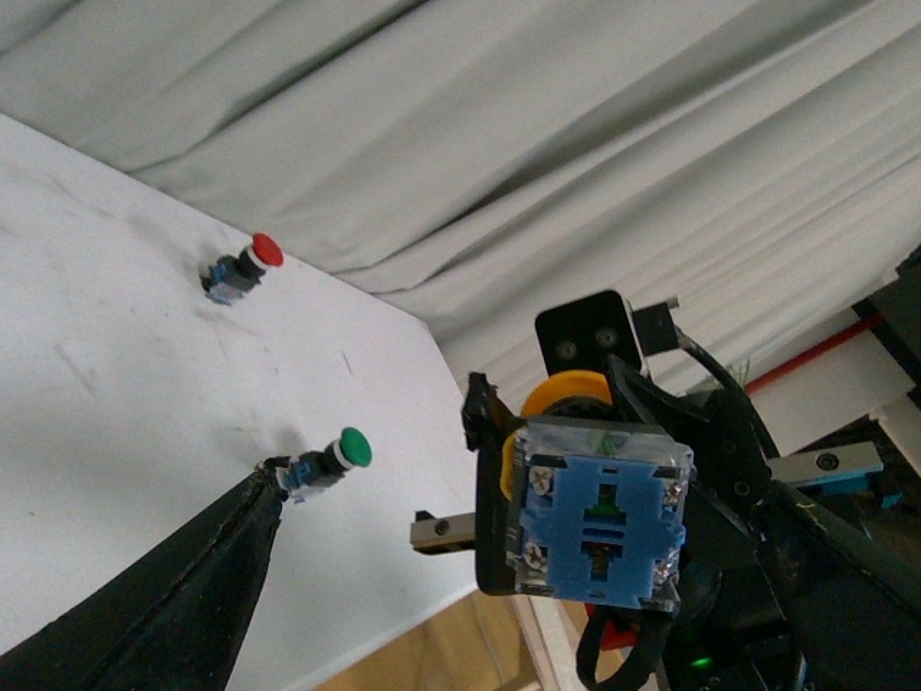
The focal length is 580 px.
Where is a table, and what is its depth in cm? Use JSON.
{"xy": [101, 403], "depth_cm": 38.7}
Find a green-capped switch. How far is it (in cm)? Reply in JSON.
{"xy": [324, 464], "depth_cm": 49.3}
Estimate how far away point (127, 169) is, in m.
0.54
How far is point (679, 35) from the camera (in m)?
0.64
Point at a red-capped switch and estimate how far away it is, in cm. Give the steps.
Position in the image: (242, 268)
Opposite edges: (209, 297), (273, 241)
Apparent size = √((273 − 209)² + (297 − 241)²) = 85 px
Real size ≈ 8.3 cm
Depth = focal length × real size / apparent size = 580 × 8.3 / 85 = 56.6 cm
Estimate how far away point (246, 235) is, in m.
0.69
